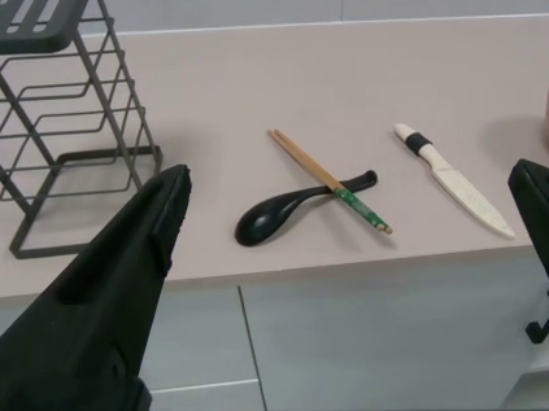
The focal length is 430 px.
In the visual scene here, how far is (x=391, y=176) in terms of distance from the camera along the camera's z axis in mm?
464

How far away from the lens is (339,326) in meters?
0.465

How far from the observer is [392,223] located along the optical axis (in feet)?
1.346

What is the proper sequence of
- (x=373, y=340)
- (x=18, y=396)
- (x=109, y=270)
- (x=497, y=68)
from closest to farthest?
(x=18, y=396), (x=109, y=270), (x=373, y=340), (x=497, y=68)

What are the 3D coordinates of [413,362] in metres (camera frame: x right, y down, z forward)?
(0.183, 0.208, 0.543)

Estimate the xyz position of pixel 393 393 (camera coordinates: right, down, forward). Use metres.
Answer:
(0.176, 0.277, 0.609)

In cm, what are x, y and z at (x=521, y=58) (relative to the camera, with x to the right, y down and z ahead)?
(41.7, -24.9, 67.3)

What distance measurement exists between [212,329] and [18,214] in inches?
9.19

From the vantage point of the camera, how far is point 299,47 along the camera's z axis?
0.749m

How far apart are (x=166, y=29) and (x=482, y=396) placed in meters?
0.855

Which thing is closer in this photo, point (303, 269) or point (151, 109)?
point (303, 269)

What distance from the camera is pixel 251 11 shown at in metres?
0.811

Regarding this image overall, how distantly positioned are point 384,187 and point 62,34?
31.6cm

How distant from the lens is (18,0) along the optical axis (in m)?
0.328

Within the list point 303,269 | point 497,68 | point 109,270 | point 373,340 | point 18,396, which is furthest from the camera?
point 497,68

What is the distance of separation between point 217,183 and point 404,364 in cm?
33.9

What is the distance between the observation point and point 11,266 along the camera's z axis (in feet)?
1.375

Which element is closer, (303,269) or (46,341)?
(46,341)

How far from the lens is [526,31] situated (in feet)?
2.494

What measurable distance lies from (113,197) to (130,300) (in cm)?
40.6

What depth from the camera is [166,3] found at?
0.797 metres

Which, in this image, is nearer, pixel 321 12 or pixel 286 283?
pixel 286 283

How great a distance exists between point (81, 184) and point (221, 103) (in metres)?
0.221
